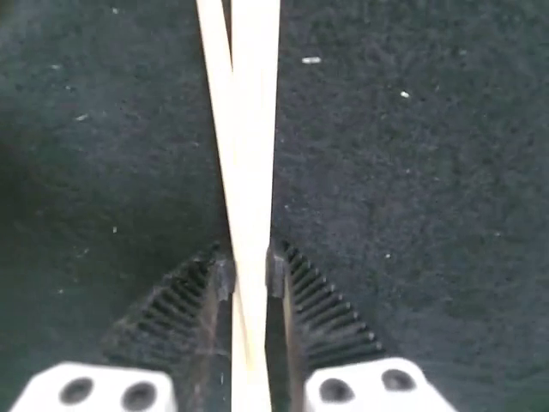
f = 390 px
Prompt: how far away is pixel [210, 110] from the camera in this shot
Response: That's 9.8 cm.

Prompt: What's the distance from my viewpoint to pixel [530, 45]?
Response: I'd say 9.0 cm.

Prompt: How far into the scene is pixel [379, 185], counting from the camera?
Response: The depth is 10.6 cm.

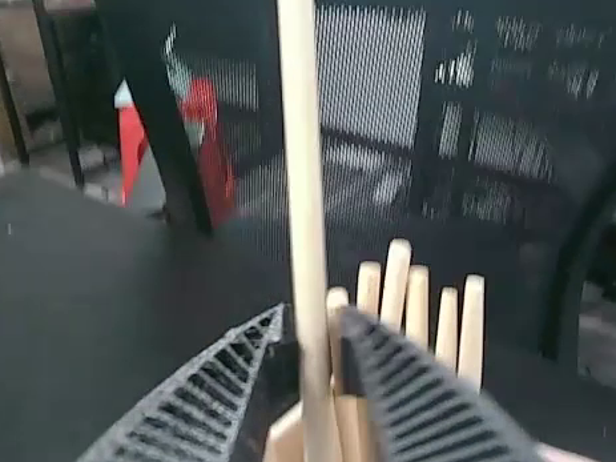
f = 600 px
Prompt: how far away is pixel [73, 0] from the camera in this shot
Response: That's 194.8 cm.

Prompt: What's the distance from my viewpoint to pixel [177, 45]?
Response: I'd say 43.1 cm.

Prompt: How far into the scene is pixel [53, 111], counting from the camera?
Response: The depth is 235.0 cm.

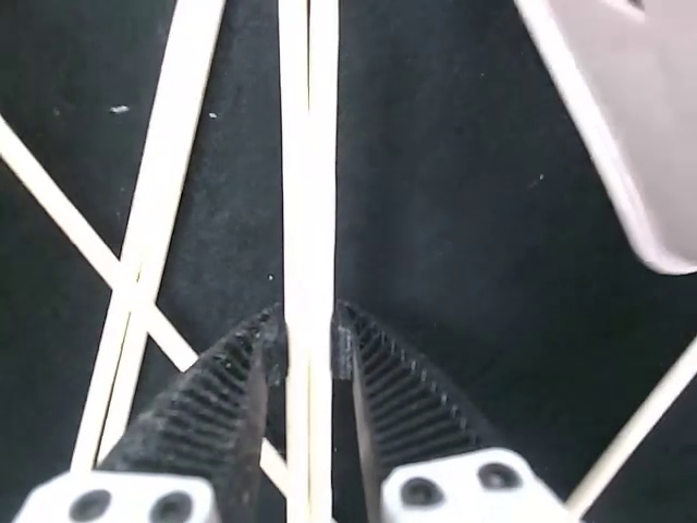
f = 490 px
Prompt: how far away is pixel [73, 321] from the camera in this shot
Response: That's 14.1 cm.

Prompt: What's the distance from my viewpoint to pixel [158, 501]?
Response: I'd say 7.3 cm.

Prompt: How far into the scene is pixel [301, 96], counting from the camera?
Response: The depth is 13.6 cm.

